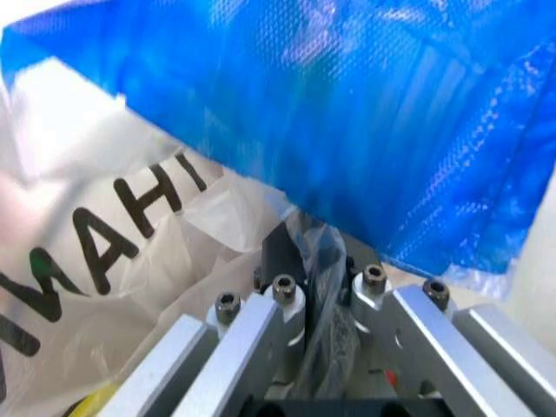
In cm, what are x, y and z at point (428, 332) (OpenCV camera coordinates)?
(3.6, 2.1, 6.6)

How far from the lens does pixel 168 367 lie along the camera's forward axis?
63mm

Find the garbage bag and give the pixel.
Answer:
(304,131)

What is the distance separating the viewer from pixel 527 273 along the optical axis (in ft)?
1.162

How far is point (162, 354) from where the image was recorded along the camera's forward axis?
66 mm

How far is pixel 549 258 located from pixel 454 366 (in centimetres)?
41.1

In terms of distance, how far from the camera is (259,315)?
0.241ft

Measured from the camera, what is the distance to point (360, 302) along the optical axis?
0.090 meters

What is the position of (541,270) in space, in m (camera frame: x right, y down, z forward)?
(0.332, 0.056, 0.348)

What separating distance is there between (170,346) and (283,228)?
0.062 metres

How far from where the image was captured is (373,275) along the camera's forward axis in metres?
0.090

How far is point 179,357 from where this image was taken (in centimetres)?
6.5

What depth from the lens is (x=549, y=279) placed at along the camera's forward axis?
34.9 centimetres
